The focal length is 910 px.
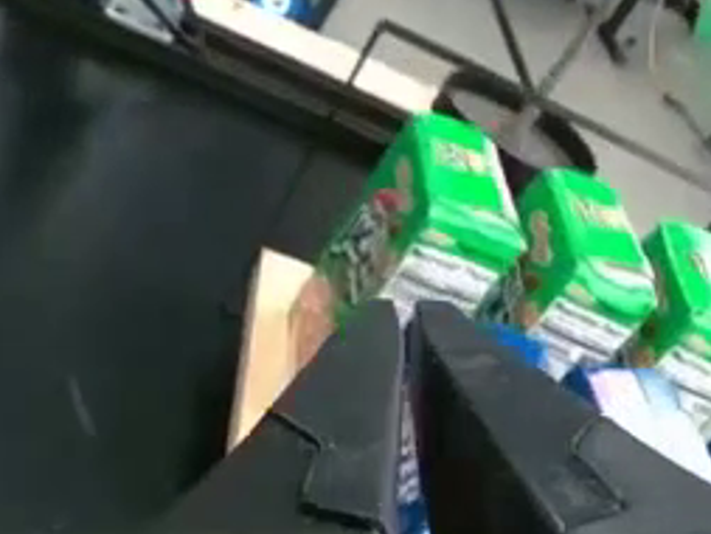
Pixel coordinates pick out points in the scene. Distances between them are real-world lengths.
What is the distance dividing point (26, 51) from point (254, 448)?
0.571m

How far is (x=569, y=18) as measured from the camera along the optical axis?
4198 millimetres

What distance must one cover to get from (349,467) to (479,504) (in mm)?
15

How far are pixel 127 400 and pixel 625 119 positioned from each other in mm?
3307

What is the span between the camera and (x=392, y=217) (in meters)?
0.357

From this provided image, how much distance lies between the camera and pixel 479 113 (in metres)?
0.606

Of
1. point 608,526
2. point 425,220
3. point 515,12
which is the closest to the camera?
point 608,526

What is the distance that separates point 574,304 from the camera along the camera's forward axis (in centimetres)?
35.1

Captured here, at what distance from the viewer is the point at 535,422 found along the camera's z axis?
76 millimetres

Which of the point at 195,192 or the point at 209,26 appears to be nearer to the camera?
the point at 195,192

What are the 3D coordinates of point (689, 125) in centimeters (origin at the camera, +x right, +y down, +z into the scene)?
(139.7, -59.8, 382.4)

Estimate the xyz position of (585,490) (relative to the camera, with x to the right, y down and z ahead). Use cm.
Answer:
(1.6, 1.6, 6.6)

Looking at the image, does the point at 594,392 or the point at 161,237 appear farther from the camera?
the point at 161,237

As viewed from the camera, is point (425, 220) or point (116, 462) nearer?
point (425, 220)

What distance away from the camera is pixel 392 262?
34.0 centimetres

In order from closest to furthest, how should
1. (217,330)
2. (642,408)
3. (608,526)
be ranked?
(608,526), (642,408), (217,330)

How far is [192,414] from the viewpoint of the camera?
1.395 ft

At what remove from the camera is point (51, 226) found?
1.544ft

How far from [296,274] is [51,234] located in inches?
5.02

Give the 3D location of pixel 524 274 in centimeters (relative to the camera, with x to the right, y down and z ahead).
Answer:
(6.9, 0.2, 38.1)

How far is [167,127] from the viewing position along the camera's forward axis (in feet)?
1.953

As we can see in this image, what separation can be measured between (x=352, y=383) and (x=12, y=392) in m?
0.337

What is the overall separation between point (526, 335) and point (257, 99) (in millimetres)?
364
